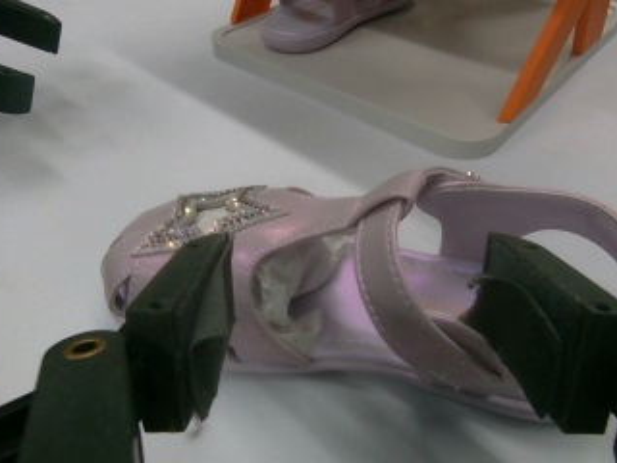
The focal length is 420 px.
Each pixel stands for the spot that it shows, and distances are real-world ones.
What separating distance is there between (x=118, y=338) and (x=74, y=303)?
5.25 inches

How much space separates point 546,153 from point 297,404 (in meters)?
0.191

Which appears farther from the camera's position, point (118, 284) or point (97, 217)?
point (97, 217)

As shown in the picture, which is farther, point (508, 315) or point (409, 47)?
point (409, 47)

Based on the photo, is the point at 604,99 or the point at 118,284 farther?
the point at 604,99

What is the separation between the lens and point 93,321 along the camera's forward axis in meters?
0.172

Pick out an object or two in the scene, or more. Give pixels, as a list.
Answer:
- heel strap (585, 218)
- crossing strap (392, 261)

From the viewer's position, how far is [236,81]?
30.3 cm

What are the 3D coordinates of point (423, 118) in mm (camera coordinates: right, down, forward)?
(67, -65, 241)

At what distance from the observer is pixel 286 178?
0.745ft

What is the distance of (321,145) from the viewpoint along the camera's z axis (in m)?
0.245

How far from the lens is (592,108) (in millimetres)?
257

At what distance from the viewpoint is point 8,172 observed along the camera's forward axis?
0.800 ft

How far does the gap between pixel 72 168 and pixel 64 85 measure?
10.9cm

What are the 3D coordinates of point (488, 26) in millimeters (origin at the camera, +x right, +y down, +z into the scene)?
(144, -164, 329)

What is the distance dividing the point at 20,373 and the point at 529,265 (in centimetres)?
17.6

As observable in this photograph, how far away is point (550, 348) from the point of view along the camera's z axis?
74 mm

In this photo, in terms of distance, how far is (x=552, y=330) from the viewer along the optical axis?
73 mm
